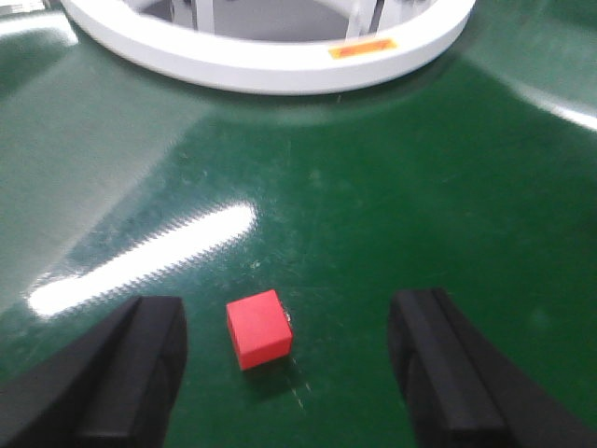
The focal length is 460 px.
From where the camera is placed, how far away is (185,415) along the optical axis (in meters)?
0.30

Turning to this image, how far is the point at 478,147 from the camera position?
473 mm

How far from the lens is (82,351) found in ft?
0.29

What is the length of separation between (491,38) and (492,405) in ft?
2.04

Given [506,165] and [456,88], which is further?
[456,88]

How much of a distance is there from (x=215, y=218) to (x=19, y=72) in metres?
0.29

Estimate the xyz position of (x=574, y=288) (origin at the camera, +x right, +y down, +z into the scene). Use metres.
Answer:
(0.233, 0.069, 0.379)

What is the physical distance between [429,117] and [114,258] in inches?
13.59

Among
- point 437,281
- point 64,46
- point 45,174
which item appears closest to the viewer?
point 437,281

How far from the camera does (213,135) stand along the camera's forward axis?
456mm

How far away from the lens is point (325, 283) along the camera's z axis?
1.198ft

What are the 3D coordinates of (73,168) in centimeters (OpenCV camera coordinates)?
(-19.3, -3.2, 41.6)

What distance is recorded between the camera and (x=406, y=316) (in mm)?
102

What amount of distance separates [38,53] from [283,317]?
41.8cm

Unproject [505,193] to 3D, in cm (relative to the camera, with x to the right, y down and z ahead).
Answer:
(20.4, -1.0, 43.7)

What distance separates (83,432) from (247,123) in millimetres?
413

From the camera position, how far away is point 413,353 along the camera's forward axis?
0.316ft

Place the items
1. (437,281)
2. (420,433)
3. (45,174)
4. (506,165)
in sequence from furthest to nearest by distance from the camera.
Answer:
(506,165) > (45,174) > (437,281) > (420,433)

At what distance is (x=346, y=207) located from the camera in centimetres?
41.3

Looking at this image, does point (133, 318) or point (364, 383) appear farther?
point (364, 383)

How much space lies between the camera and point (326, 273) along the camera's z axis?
37.1 centimetres

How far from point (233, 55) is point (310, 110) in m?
0.10

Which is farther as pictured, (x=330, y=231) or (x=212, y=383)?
(x=330, y=231)
